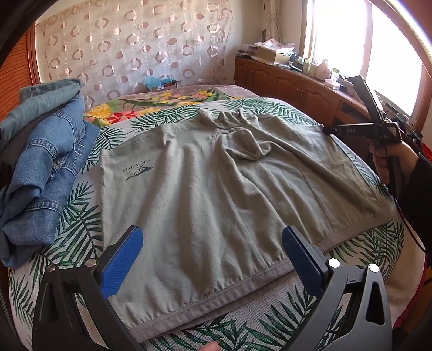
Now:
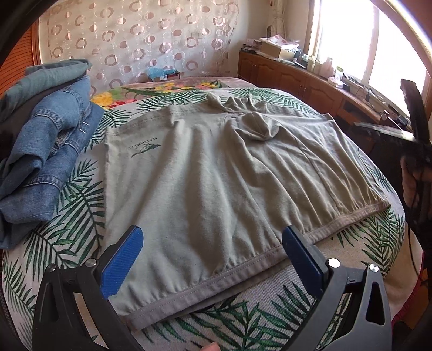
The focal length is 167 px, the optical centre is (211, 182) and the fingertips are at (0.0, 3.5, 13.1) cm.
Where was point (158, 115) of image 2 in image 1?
[150, 135]
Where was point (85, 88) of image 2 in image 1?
[79, 110]
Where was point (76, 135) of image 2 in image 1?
[72, 158]
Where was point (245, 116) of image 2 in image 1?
[235, 133]
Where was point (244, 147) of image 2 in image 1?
[234, 168]
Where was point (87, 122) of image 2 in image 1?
[82, 143]
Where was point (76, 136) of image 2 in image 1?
[72, 159]
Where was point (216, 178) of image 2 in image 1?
[206, 201]
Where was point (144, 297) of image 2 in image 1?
[140, 317]
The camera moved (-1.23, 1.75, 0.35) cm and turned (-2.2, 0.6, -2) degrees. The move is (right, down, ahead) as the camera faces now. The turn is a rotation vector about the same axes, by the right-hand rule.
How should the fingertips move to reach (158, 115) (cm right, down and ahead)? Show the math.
Same point in image 1: (150, 135)
Lens distortion: too large to triangulate
Depth ≈ 22.6 cm
Right of the camera ≈ -7.9 cm
Down from the camera ≈ -9.9 cm
From the fingertips = (right, down, depth) − fingertips = (-7.9, -9.9, 22.6) − (0.0, 3.5, 13.1) = (-7.9, -13.4, 9.5) cm
Between the fingers? no
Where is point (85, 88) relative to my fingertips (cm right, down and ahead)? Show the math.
Same point in image 1: (79, 110)
Lens distortion: too large to triangulate
Depth ≈ 17.2 cm
Right of the camera ≈ -19.5 cm
Down from the camera ≈ -14.6 cm
From the fingertips = (right, down, depth) − fingertips = (-19.5, -14.6, 17.2) − (0.0, 3.5, 13.1) = (-19.5, -18.1, 4.1) cm
Between the fingers? no
